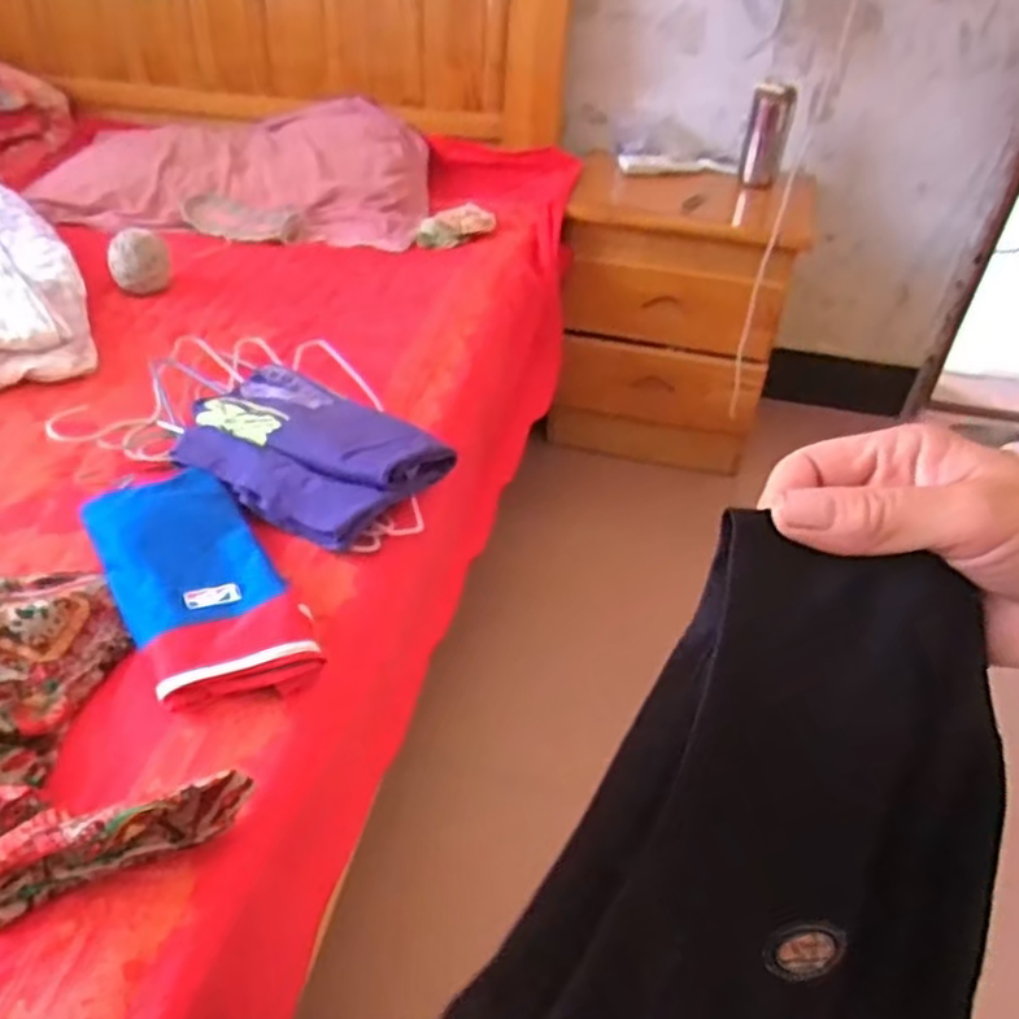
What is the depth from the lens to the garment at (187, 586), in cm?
74.3
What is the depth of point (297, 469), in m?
0.869
